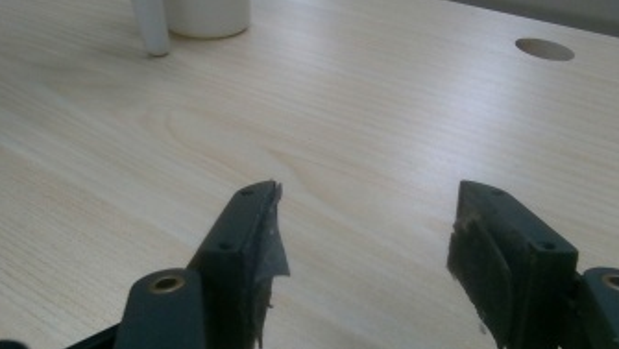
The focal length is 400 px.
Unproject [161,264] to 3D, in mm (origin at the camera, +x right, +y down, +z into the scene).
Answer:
(-56, 34, 153)

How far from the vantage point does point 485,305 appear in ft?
0.272

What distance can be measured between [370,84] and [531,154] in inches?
4.40

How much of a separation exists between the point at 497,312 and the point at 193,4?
294mm

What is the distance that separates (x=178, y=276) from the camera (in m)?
0.066

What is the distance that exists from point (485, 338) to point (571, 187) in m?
0.109

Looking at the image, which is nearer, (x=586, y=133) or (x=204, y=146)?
(x=204, y=146)

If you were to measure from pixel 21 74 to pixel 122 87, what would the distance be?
0.220ft

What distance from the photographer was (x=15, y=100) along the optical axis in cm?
24.0

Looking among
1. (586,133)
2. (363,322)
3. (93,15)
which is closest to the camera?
(363,322)

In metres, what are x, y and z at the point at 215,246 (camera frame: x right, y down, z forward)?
(-0.016, 0.012, 0.069)

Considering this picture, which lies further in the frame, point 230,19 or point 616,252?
point 230,19

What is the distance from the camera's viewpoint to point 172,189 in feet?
0.611

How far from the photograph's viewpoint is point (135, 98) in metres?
0.247

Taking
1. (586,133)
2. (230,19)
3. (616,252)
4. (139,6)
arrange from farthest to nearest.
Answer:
(230,19), (139,6), (586,133), (616,252)

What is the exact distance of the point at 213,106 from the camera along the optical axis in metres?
0.243

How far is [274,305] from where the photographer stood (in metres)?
0.141

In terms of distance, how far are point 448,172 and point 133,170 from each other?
15.5 centimetres

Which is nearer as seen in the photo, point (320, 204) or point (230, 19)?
point (320, 204)

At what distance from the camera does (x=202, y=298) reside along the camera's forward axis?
6.1cm

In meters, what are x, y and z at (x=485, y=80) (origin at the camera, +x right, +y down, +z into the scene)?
(0.128, -0.069, 0.288)

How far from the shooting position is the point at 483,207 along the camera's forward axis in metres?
0.085

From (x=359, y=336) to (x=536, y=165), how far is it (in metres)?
0.144
